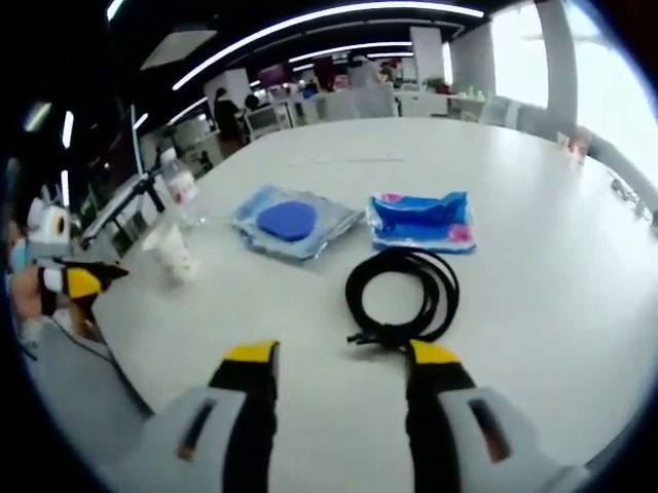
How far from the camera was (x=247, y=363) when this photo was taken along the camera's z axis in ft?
0.233

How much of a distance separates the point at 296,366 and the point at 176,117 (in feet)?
20.481

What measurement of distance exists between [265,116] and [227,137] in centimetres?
90.7

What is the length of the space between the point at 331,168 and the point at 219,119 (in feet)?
10.825

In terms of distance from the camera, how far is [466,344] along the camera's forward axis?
148 millimetres

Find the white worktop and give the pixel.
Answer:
[535, 308]

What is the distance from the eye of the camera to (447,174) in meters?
0.365

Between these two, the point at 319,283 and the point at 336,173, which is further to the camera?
the point at 336,173

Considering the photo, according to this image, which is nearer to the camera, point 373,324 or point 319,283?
point 373,324

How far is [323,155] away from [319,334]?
1.598ft

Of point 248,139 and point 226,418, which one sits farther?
point 248,139

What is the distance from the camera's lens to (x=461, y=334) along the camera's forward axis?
0.156m

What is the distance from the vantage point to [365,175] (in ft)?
1.328

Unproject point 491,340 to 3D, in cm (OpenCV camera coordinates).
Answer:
(13.5, 8.1, 14.2)

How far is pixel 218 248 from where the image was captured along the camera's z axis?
31.3 cm

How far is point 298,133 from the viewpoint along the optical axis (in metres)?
0.875

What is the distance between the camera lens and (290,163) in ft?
1.778

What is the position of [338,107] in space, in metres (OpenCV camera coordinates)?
(0.000, -0.914, 1.164)
